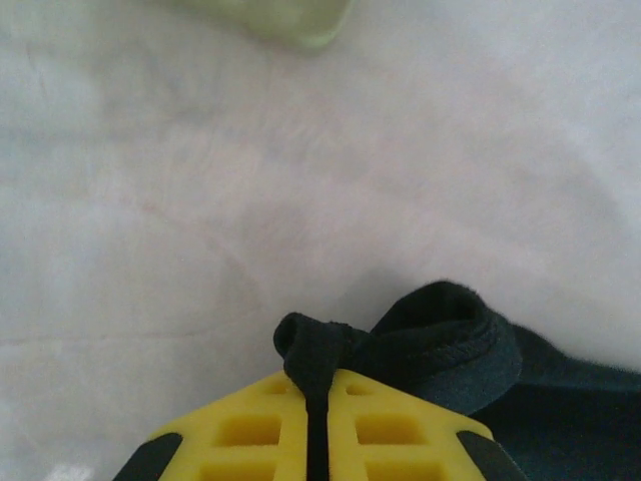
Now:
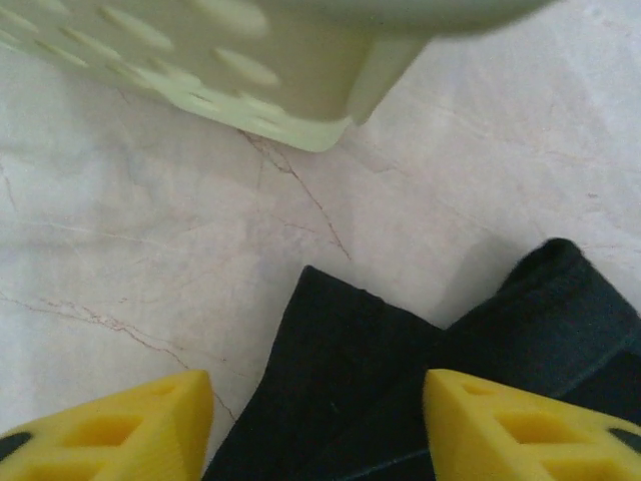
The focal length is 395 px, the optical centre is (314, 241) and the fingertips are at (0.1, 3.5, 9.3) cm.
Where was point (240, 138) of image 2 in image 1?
[252, 42]
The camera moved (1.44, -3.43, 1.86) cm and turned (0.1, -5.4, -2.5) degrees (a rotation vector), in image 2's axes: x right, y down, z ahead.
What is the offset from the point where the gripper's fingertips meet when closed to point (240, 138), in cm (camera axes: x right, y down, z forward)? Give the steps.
In image 1: (252, 42)
Lens distortion: small
With the camera's turn undone = (252, 42) rotated by (-0.1, 5.4, 2.5) degrees = (298, 43)
Parallax in y = 43 - 138 = -95 px
Pixels from centre = 43 - 241 = -198 px
Depth = (focal length * move down - pixels from centre * move ahead) / parallax = (395 * (-3.43) - (-198) * 1.86) / (-95) = (-1354.85 - (-368.28)) / (-95) = -986.57 / (-95) = 10.4 cm
Right of the camera = (x - centre x) * depth / focal length = (240 - 314) * 10.4 / 395 = -1.9 cm
Down from the camera = (y - centre y) * depth / focal length = (138 - 241) * 10.4 / 395 = -2.7 cm
From the fingertips = (right, down, depth) - fingertips = (-1.9, -2.7, 10.4) - (0.1, 3.5, 9.3) = (-2.0, -6.2, 1.1) cm
Would closing now pinch that exact spot? no
